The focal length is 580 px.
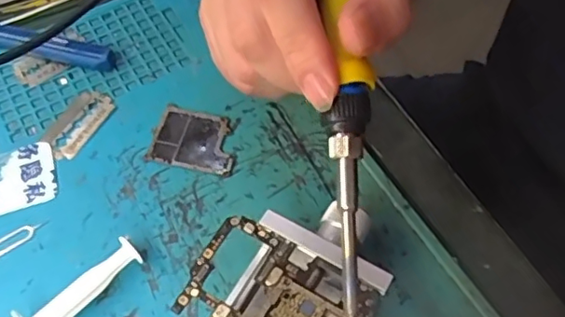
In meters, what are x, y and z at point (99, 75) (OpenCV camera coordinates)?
(-0.100, -0.045, 0.315)

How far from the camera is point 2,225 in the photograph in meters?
0.268

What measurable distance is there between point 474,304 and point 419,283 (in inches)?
0.93

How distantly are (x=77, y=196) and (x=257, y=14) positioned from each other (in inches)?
5.17

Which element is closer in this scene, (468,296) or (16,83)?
(468,296)

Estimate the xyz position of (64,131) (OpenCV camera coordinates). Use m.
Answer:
(-0.111, -0.014, 0.295)

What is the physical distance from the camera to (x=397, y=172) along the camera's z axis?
11.07 inches

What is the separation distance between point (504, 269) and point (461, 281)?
0.021 metres

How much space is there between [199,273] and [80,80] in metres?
0.148

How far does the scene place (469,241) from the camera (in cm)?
26.2

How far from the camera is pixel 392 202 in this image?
27.0cm

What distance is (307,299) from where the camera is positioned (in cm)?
21.7

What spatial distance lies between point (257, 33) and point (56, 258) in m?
0.138

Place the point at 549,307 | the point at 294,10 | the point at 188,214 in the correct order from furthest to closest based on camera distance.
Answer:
the point at 188,214 → the point at 549,307 → the point at 294,10

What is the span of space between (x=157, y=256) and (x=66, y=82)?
0.387 feet

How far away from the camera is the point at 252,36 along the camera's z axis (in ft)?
0.702

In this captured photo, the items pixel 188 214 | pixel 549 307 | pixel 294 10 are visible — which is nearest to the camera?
pixel 294 10

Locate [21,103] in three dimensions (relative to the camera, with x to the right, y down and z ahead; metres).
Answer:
(-0.139, -0.030, 0.308)

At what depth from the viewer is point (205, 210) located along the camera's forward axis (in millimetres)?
271

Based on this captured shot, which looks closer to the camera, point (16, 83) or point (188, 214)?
point (188, 214)

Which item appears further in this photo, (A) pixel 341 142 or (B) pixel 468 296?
(B) pixel 468 296

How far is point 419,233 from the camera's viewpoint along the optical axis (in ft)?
0.864

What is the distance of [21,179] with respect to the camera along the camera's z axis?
28.1cm
